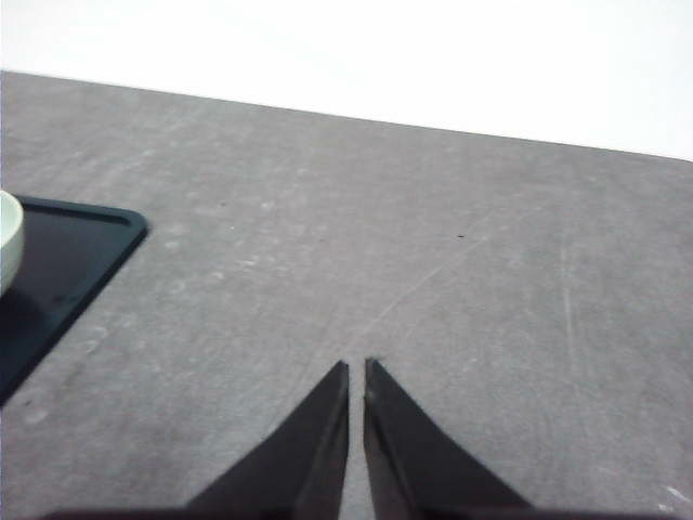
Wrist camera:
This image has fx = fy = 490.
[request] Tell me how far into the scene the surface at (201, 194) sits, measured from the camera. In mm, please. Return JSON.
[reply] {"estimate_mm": 474}
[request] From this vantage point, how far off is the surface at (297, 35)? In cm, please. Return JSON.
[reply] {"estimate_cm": 63.6}
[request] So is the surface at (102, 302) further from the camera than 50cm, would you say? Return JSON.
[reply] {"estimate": false}
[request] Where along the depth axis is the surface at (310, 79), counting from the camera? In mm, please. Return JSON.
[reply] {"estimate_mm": 666}
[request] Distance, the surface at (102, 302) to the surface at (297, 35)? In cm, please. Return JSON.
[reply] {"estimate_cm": 44.9}
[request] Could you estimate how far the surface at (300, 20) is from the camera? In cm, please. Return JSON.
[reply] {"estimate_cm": 62.5}
